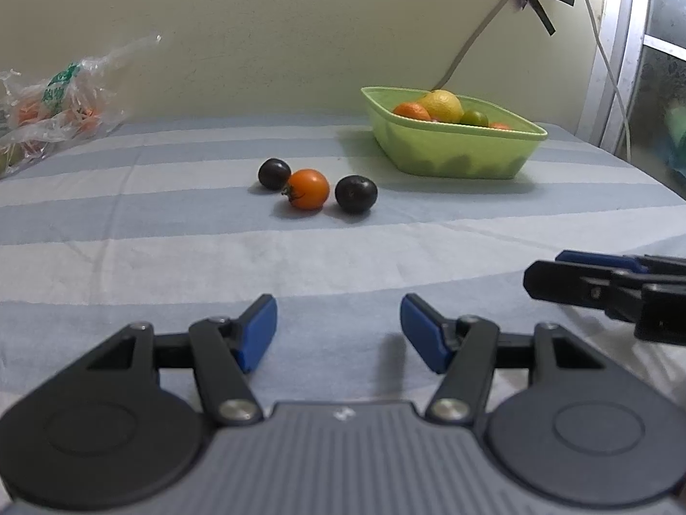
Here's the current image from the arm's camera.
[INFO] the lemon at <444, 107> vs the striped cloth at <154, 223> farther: lemon
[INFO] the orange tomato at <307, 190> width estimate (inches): 1.2
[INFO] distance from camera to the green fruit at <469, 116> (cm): 34.2
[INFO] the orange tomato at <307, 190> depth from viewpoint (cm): 24.3
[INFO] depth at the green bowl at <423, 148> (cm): 29.9
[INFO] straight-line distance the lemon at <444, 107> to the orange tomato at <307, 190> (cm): 18.5
